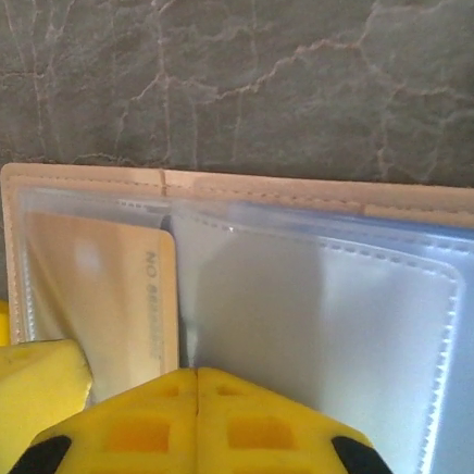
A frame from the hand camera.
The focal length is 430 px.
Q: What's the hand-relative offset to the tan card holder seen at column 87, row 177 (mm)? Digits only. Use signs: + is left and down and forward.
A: [29, -37, 35]
